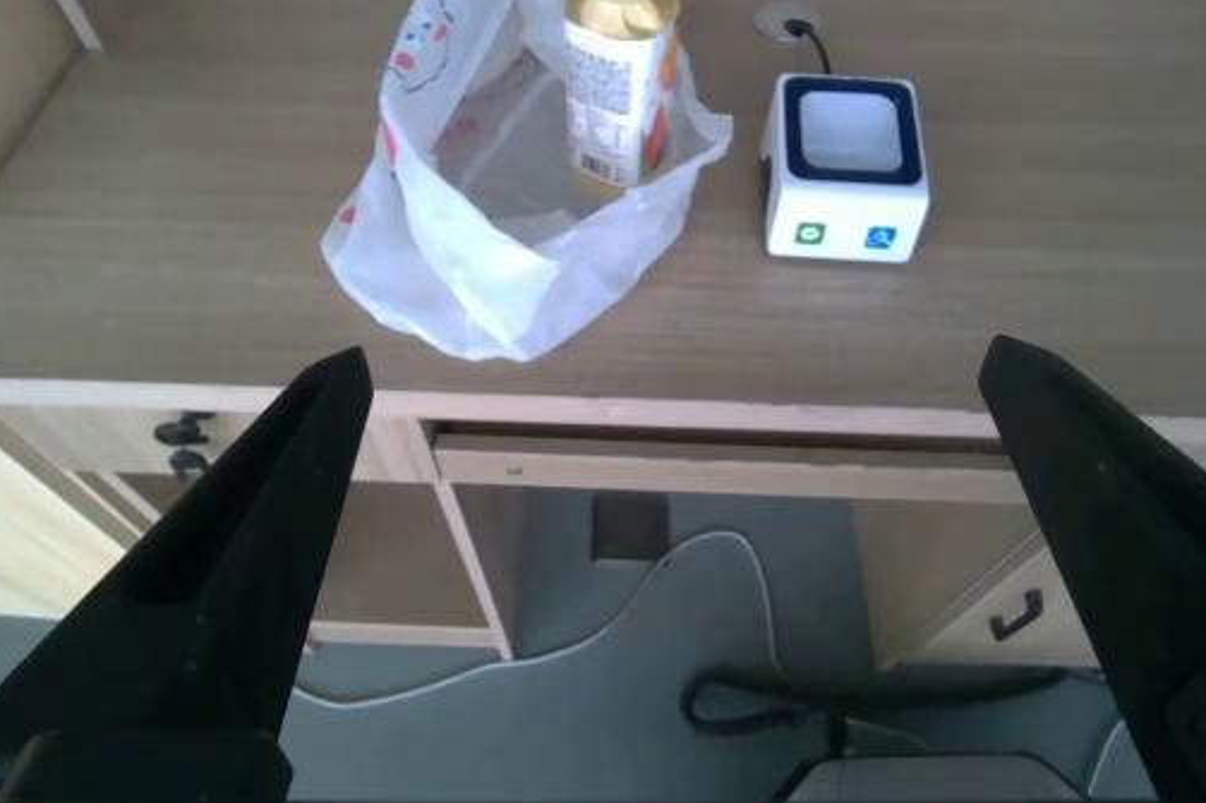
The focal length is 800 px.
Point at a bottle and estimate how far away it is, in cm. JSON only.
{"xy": [629, 20], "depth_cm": 44.4}
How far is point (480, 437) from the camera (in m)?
0.562
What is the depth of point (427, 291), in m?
0.452
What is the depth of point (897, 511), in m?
0.989
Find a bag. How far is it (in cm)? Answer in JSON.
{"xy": [485, 257], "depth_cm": 41.1}
